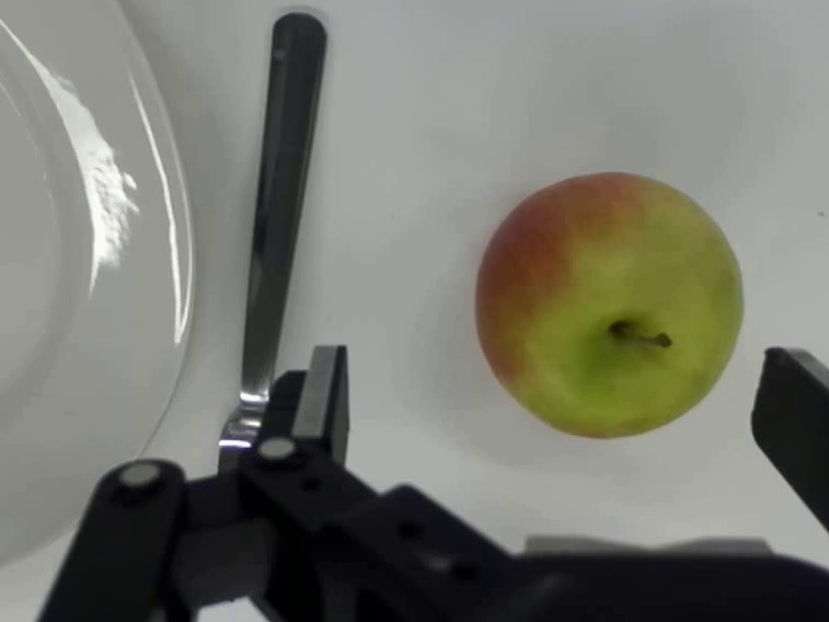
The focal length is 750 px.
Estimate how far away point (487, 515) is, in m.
0.270
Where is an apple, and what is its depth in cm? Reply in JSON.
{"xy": [594, 271], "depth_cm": 17.4}
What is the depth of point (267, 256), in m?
0.235
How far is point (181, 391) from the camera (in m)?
0.254
